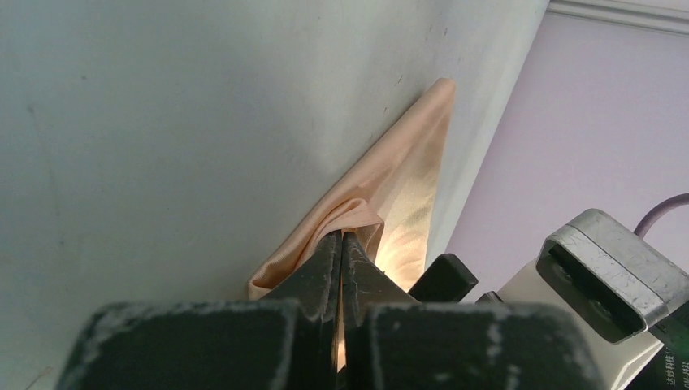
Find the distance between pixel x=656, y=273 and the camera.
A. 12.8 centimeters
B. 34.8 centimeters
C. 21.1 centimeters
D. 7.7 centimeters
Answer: A. 12.8 centimeters
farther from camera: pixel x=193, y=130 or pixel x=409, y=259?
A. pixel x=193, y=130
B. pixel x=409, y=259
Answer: B. pixel x=409, y=259
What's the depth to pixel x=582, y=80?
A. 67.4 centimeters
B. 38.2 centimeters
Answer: A. 67.4 centimeters
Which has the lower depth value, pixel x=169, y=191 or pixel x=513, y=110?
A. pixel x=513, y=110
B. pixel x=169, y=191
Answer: B. pixel x=169, y=191
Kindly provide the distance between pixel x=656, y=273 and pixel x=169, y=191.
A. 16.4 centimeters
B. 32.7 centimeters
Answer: A. 16.4 centimeters
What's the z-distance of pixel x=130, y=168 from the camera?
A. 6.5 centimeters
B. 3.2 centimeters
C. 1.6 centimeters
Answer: A. 6.5 centimeters
